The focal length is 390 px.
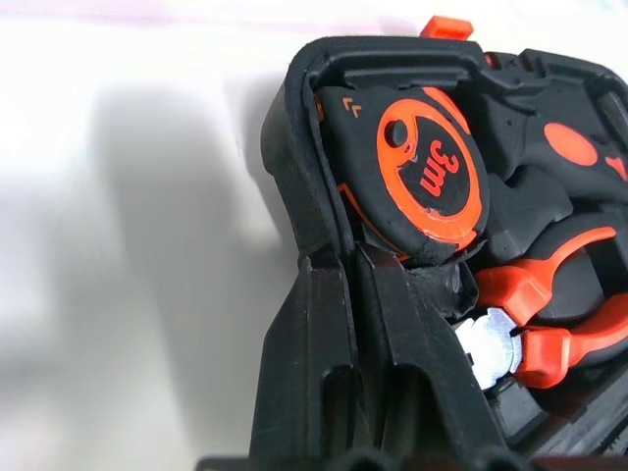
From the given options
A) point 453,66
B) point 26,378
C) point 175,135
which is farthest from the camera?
point 453,66

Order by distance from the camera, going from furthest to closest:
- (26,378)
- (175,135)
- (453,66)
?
(453,66), (175,135), (26,378)

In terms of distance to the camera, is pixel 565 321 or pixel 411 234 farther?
pixel 565 321

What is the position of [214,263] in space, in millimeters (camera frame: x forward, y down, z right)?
(114, 8, -29)

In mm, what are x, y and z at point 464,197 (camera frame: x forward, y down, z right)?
(118, -12, 46)

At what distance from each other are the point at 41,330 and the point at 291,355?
68 mm

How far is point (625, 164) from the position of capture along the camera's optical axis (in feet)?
0.59

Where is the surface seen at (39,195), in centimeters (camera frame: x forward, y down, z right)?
(9.7, -1.1, -7.0)

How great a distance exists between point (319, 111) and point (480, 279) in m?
0.08

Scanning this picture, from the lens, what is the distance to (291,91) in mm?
101

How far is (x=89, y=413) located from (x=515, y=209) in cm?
14.6

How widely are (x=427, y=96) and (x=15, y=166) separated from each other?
0.388 feet

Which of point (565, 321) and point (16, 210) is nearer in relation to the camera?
point (16, 210)

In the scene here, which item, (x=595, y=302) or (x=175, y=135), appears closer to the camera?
(x=175, y=135)

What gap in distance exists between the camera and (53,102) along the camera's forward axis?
10.6cm

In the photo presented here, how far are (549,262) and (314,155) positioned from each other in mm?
94

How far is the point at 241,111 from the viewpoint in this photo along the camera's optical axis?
0.13 m

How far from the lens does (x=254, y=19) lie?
14.7cm

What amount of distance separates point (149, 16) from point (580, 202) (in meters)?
0.18

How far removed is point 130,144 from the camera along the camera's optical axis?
111 mm

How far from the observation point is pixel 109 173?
0.11m

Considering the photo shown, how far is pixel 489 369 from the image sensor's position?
4.57 inches

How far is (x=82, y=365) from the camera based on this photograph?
0.09 m
